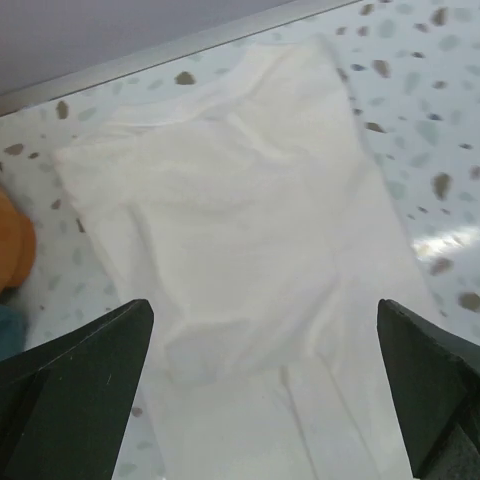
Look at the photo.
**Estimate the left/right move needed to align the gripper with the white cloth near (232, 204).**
Maybe 1.5 inches left.

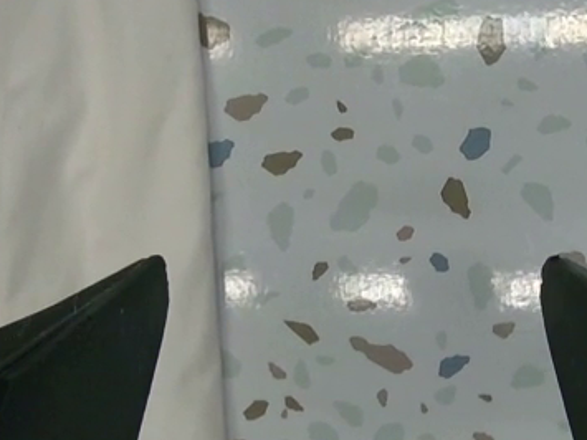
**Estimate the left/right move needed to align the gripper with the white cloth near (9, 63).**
Maybe 6.7 inches left.

